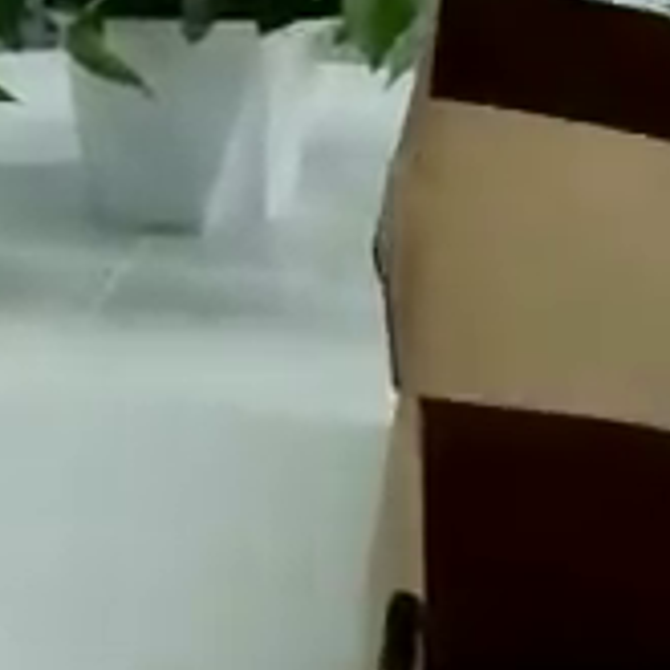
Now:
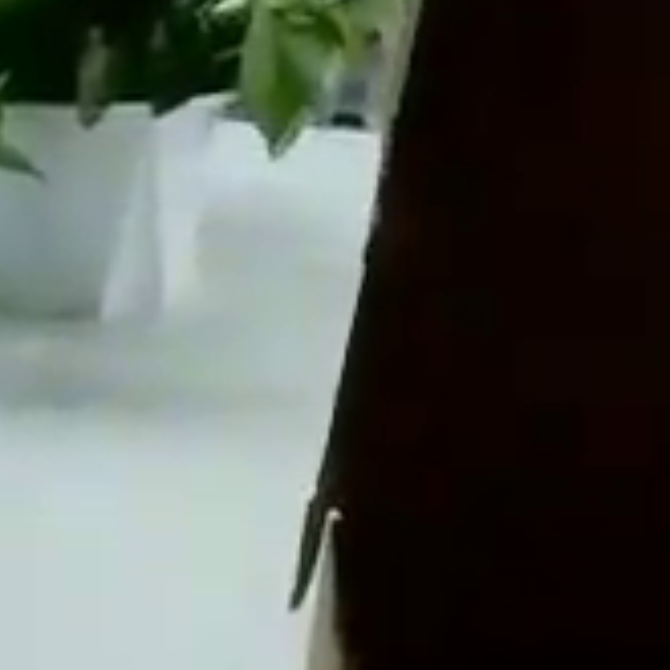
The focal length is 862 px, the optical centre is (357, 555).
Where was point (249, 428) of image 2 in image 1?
[344, 336]
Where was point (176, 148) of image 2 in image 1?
[282, 73]
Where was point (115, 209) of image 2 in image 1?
[221, 127]
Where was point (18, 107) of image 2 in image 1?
[122, 21]
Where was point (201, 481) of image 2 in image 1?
[291, 388]
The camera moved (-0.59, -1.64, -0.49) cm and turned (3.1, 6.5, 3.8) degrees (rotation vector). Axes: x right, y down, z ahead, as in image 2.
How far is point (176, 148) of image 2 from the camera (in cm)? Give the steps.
Match in image 1: (282, 73)
Lens distortion: too large to triangulate
Depth ≈ 42.2 cm
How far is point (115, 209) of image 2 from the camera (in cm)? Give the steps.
Match in image 1: (221, 127)
Lens distortion: too large to triangulate
Depth ≈ 42.3 cm
